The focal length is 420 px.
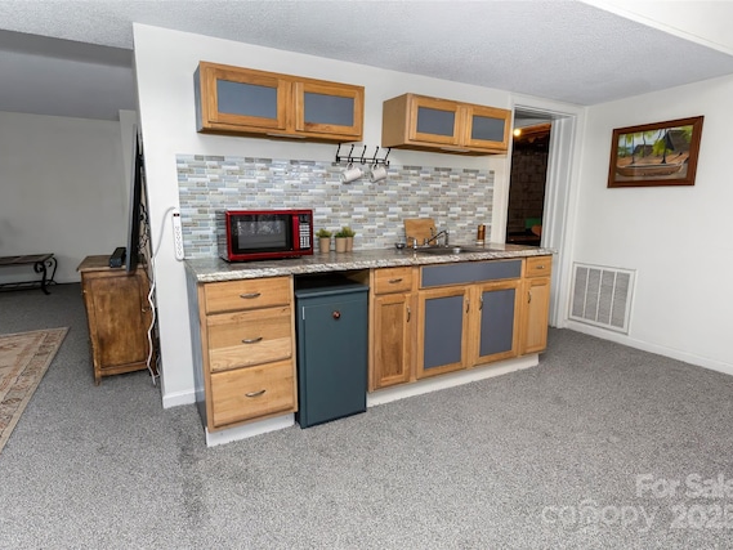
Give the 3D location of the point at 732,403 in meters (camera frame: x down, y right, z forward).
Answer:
(0.83, 2.34, 2.73)

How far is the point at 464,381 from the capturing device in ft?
9.90

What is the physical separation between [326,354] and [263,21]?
72.1 inches

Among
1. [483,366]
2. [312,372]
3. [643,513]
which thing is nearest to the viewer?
[643,513]

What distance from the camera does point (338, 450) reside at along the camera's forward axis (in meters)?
2.17

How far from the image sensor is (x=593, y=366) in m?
3.31

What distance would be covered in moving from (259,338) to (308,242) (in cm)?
68

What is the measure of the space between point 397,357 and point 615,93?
295 centimetres

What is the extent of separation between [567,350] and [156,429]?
3.22 m

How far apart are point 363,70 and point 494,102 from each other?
1.22 meters

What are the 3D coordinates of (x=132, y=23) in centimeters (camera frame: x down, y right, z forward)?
(-136, -127, 222)

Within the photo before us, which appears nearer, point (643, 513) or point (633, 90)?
point (643, 513)

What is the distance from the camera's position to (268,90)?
234 centimetres

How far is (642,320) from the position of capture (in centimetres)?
369

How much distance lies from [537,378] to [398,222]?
1558mm

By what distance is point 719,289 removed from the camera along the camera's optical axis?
3.22 m

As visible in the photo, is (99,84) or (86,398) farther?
(99,84)

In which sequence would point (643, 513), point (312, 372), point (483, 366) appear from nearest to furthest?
point (643, 513) → point (312, 372) → point (483, 366)

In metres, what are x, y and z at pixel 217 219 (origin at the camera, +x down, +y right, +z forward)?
(-0.34, -0.93, 2.55)

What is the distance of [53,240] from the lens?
235 inches

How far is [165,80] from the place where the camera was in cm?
234

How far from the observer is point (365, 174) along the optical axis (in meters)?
3.07

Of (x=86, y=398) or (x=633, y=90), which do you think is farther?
(x=633, y=90)
